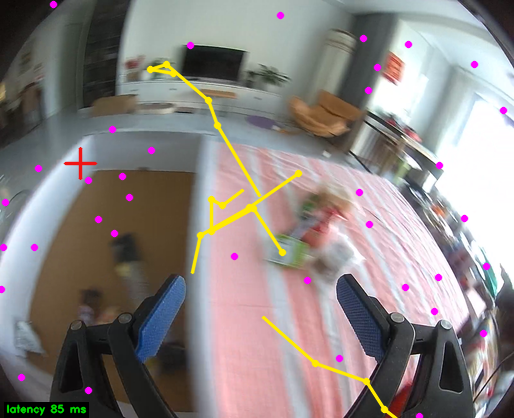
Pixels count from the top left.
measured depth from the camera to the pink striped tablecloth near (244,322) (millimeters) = 238
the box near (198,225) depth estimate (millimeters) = 333
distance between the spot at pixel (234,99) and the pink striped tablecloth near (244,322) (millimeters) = 2802
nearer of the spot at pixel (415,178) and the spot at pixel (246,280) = spot at pixel (246,280)
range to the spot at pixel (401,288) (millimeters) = 342
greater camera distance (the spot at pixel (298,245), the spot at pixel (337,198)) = spot at pixel (337,198)
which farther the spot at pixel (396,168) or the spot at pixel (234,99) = spot at pixel (234,99)
